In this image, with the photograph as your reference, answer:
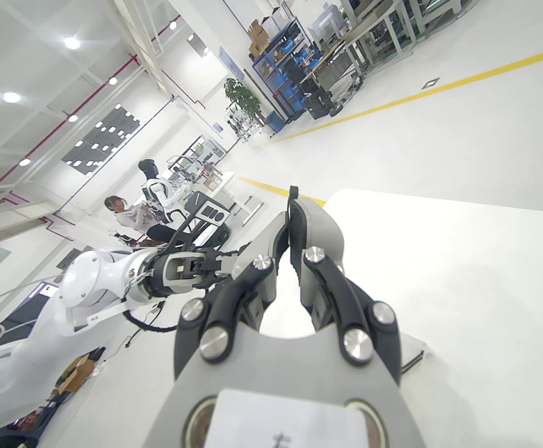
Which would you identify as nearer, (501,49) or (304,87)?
(501,49)

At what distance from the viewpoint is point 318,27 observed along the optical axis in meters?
3.331

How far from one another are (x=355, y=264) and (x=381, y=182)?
1.320 m

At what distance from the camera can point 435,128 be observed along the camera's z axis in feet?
4.943

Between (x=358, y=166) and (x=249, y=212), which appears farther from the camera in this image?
(x=249, y=212)

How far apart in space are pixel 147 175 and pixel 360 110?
125.52 inches

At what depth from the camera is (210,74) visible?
22.363 feet

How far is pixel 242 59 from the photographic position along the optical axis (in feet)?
16.017

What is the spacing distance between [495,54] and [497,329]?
8.120 ft

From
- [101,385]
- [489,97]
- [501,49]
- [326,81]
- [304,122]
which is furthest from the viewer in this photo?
[304,122]

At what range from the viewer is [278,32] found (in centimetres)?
448.6

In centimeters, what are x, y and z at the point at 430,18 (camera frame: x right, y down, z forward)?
(201.6, -270.5, 265.5)

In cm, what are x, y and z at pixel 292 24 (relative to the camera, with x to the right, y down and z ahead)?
(11.9, -442.3, 451.1)

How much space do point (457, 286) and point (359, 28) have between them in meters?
4.203

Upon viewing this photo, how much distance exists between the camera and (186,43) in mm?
6389

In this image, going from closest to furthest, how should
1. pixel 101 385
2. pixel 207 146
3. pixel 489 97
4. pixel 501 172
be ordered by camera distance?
pixel 501 172
pixel 489 97
pixel 101 385
pixel 207 146

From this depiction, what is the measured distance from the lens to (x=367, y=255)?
413 mm

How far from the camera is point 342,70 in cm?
383.2

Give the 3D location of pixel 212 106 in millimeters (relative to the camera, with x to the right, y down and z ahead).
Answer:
(-2761, -3776, 6872)

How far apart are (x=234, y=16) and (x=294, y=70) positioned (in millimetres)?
2274

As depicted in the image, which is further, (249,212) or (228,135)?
(228,135)

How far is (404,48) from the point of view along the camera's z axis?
9.699 ft

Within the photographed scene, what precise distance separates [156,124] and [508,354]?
829.5 centimetres
